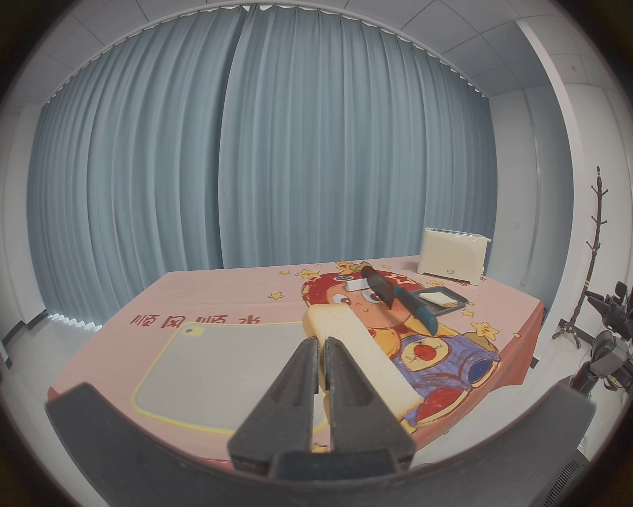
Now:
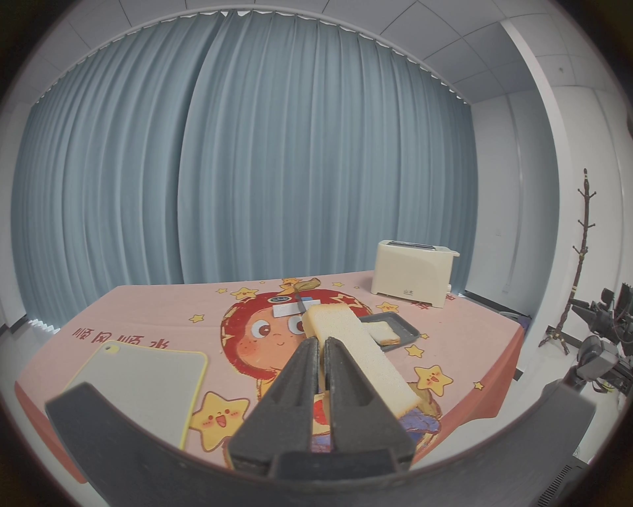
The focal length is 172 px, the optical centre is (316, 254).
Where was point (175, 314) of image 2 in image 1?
[250, 293]
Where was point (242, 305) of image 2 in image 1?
[312, 283]
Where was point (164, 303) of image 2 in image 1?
[231, 285]
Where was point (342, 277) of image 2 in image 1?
[388, 261]
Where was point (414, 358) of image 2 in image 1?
[468, 317]
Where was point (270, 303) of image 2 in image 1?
[337, 281]
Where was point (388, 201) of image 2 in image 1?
[415, 192]
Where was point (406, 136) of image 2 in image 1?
[431, 129]
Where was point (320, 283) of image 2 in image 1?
[370, 266]
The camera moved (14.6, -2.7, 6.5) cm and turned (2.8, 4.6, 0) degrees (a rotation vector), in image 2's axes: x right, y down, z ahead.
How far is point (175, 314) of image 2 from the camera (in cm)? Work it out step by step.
Match in image 1: (250, 293)
Lens distortion: too large to triangulate
Depth by eye ≈ 34.1 cm
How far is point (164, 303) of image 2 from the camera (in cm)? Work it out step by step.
Match in image 1: (231, 285)
Lens distortion: too large to triangulate
Depth by eye ≈ 37.7 cm
